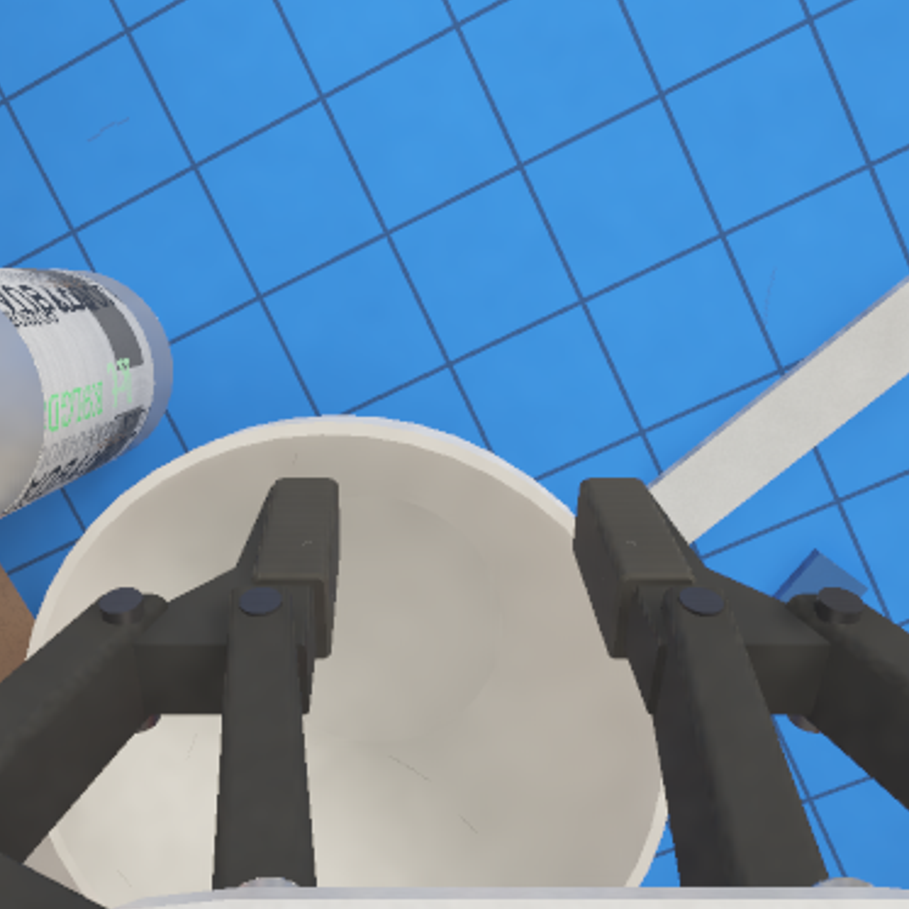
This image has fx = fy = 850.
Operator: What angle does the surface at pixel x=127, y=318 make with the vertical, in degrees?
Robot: 0 degrees
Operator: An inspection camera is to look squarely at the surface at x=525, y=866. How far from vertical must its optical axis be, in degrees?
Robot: 72 degrees
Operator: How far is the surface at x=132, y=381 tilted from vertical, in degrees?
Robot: 0 degrees
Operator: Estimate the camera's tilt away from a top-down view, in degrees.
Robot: 12 degrees
